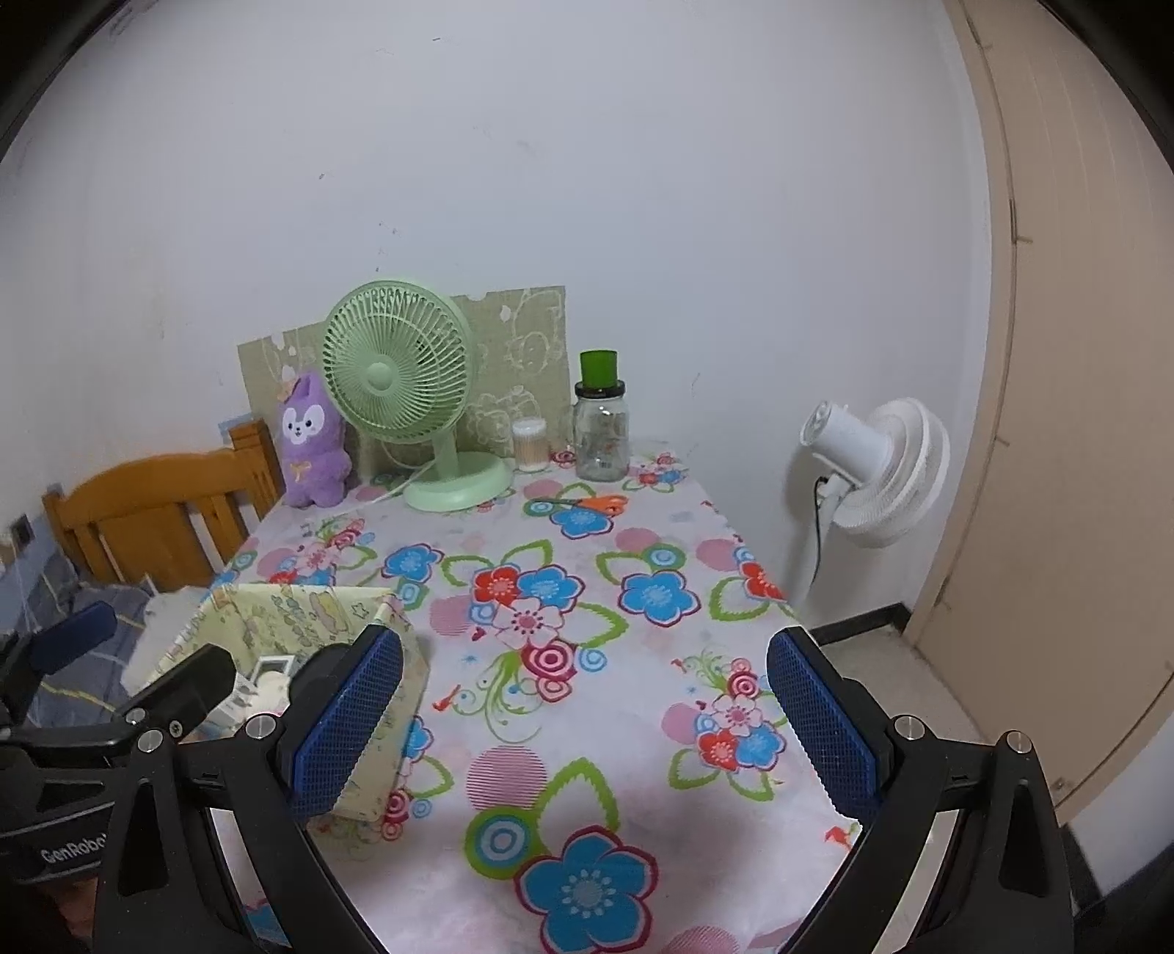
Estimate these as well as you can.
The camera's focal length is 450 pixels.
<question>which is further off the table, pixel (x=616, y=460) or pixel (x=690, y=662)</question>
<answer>pixel (x=616, y=460)</answer>
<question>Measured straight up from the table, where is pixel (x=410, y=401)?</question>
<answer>17.5cm</answer>
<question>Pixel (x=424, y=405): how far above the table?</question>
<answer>16.6cm</answer>
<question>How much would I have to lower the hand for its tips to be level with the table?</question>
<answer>20.8cm</answer>
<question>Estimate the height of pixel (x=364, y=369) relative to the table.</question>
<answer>22.4cm</answer>
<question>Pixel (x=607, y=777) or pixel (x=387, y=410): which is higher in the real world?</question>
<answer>pixel (x=387, y=410)</answer>
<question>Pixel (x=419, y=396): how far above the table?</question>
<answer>17.9cm</answer>
